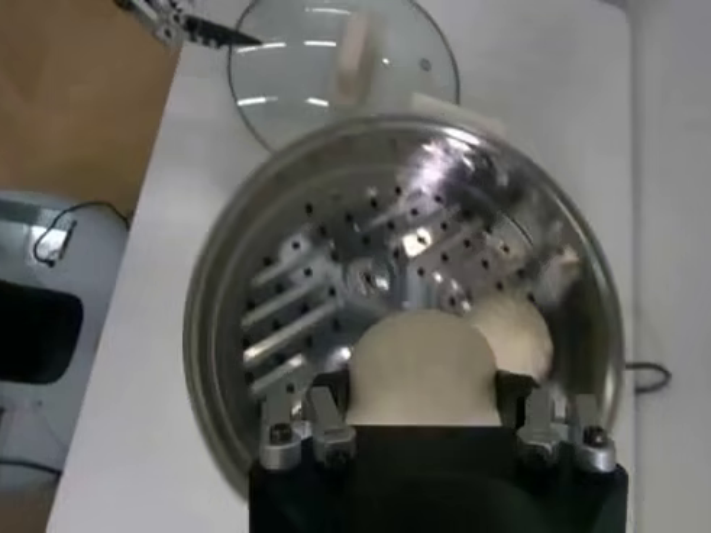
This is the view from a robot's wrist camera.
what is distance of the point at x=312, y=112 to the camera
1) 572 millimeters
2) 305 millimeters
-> 1)
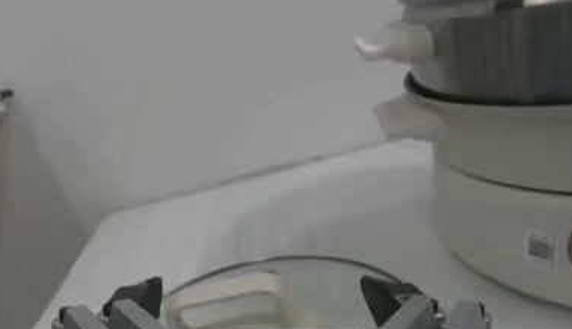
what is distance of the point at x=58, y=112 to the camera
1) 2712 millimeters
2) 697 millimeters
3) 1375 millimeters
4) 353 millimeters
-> 2)
